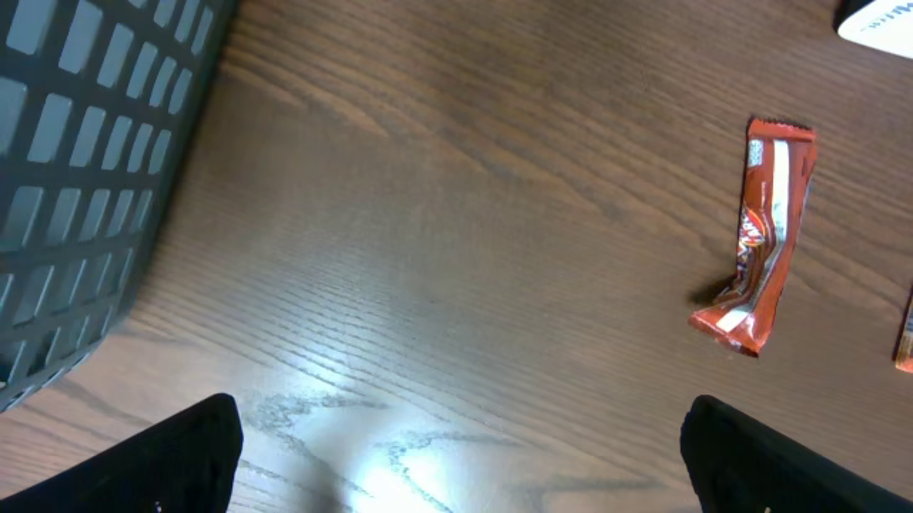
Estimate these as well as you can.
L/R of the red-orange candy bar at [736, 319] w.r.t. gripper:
Right
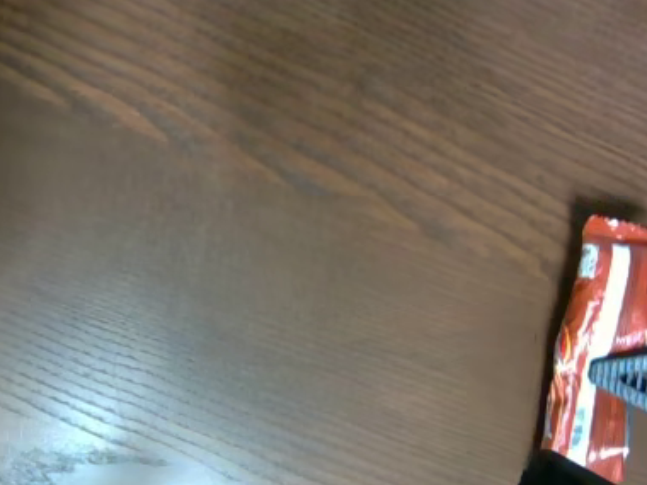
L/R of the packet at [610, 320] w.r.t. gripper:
Right
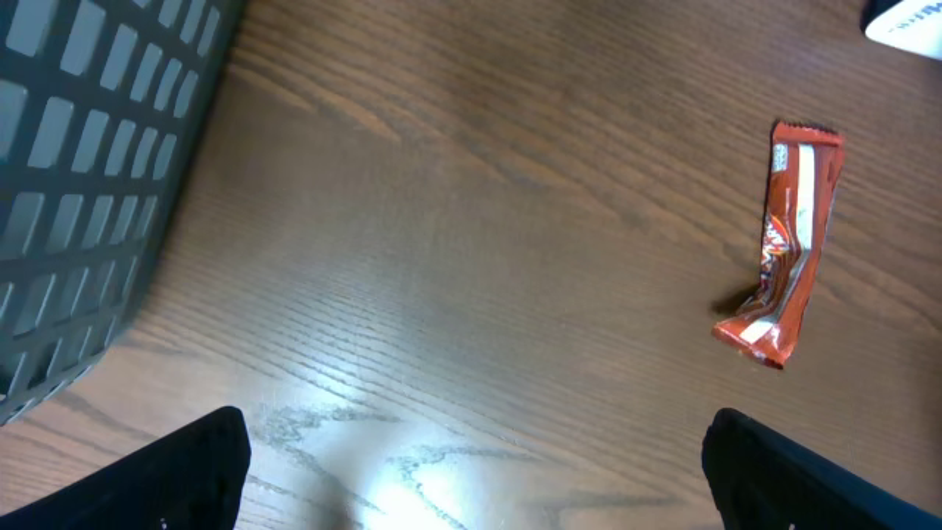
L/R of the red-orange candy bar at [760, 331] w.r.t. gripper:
Right
